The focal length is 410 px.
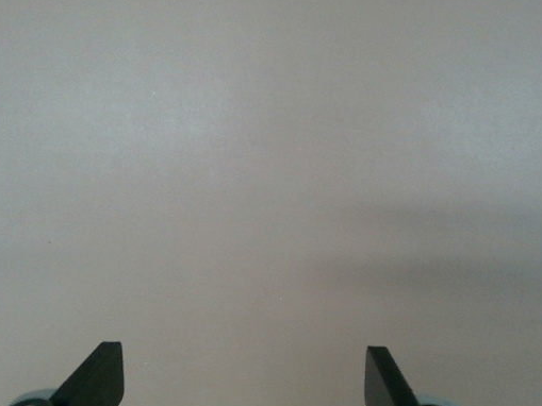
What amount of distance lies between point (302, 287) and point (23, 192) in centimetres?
43.3

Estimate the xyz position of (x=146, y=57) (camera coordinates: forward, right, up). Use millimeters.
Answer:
(581, -175, 203)

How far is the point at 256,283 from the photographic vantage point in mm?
608

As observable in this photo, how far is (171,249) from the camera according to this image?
606 mm

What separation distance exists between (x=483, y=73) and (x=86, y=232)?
0.610m

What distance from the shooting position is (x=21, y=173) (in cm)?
60.0

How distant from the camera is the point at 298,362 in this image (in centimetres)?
61.8

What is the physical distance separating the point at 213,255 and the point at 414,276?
0.297 m

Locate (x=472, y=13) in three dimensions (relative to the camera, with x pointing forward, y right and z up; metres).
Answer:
(0.566, 0.275, 0.259)

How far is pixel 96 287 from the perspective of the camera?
61.4 cm

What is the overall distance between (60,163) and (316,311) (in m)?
0.434

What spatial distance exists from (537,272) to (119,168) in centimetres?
62.7

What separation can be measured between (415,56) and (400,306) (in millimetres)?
358

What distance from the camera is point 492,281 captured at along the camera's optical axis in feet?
1.969

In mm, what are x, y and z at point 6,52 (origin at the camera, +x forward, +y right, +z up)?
(584, -374, 213)

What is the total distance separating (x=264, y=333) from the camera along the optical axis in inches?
24.21

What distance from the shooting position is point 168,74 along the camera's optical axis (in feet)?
1.911

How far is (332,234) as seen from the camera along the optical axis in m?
0.599
